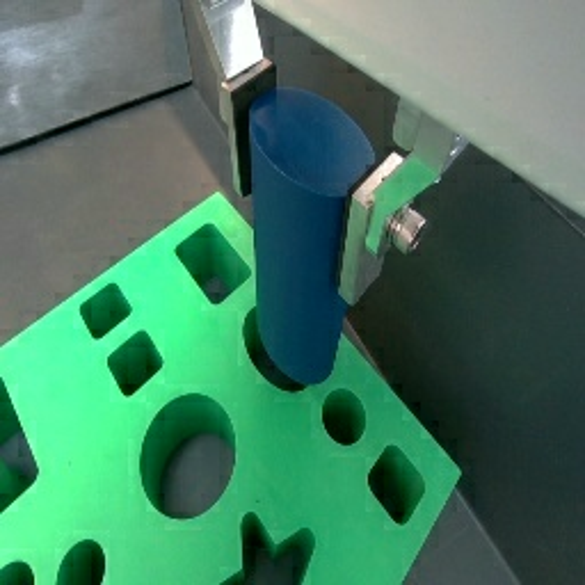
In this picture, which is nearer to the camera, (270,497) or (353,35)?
(353,35)

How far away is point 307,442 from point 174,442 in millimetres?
94

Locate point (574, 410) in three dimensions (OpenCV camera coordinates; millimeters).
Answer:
(150, 46, 184)

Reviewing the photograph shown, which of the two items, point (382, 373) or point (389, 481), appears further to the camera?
point (382, 373)

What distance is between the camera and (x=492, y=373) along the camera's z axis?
21.5cm

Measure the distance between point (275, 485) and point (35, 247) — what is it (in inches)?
10.83

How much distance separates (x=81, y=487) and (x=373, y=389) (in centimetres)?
17.1

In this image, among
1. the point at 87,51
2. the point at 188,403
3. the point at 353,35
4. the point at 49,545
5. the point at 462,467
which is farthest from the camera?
the point at 87,51

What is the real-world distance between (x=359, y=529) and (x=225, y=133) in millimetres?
336

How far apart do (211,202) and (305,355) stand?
0.504ft

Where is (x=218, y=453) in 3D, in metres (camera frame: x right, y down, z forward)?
(-0.047, 0.084, 0.246)

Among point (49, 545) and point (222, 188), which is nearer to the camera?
point (49, 545)

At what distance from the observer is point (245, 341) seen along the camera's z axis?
9.86 inches

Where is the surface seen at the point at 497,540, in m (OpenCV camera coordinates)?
(0.138, 0.122, 0.231)

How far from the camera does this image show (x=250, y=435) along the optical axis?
206 mm

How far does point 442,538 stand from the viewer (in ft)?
0.76

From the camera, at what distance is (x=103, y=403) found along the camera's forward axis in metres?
0.21

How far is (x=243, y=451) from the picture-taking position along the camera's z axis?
7.94 inches

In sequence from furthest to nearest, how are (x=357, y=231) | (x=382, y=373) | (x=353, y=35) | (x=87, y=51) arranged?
(x=87, y=51) > (x=382, y=373) > (x=357, y=231) > (x=353, y=35)

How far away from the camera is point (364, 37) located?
0.08m

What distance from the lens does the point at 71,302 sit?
23.7 centimetres

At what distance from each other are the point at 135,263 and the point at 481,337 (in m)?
0.23

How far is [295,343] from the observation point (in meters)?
0.17
